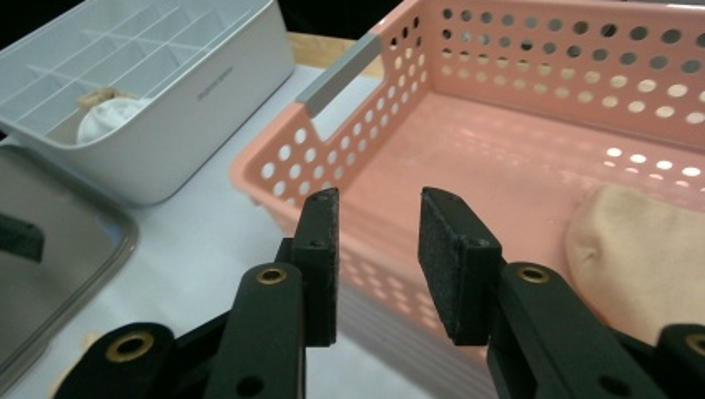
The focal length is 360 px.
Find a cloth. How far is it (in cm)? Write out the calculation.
Location: (108, 115)
Edge pixels: (79, 131), (144, 98)
Apparent size = √((144 - 79)² + (131 - 98)²) = 73 px
True size ≈ 5.7 cm
Distance = focal length · true size / apparent size = 360 · 5.7 / 73 = 28.1 cm
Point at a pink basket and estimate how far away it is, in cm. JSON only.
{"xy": [534, 103], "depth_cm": 27.4}
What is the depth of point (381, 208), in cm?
25.4
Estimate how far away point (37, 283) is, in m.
0.280
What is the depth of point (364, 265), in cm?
17.1
